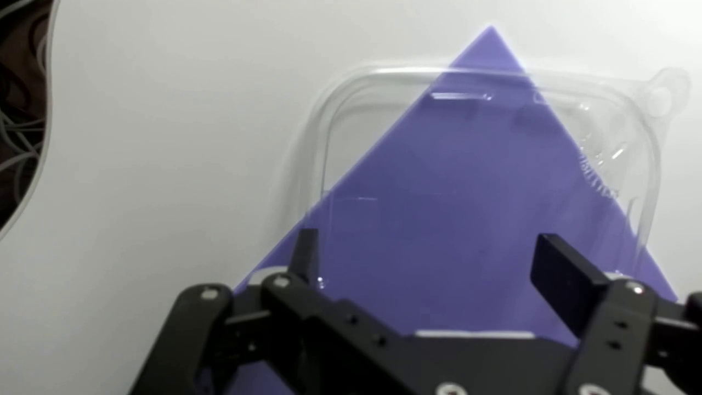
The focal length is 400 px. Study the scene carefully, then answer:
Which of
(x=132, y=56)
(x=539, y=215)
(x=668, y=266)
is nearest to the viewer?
(x=132, y=56)

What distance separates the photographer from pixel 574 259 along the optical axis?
0.135 meters

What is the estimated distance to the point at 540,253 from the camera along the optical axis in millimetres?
156

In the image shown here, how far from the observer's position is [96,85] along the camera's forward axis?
0.136 m

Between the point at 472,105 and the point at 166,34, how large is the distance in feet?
0.403

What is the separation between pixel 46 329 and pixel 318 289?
117 millimetres

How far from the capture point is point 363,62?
0.511 feet

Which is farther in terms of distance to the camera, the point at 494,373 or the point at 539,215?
the point at 539,215

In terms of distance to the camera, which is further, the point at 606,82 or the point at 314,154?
the point at 606,82

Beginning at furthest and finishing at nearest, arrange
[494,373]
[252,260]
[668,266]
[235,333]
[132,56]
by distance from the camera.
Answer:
[668,266]
[252,260]
[132,56]
[235,333]
[494,373]

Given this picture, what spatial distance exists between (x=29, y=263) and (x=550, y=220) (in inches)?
9.57

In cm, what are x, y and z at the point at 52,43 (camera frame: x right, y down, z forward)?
(-9.5, -5.0, 12.7)

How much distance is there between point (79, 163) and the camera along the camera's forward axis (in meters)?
0.145

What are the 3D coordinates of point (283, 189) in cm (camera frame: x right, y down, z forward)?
(-2.9, -0.4, 17.1)

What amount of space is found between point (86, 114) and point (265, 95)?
2.40 inches

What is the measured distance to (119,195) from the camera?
0.154m

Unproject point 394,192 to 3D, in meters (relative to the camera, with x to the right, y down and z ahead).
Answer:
(0.019, -0.003, 0.186)

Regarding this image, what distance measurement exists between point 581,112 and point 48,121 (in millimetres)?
221

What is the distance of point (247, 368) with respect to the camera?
0.690 feet

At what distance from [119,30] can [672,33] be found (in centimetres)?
23.3

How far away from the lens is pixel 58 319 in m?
0.171

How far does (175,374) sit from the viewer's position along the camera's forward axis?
0.264 feet
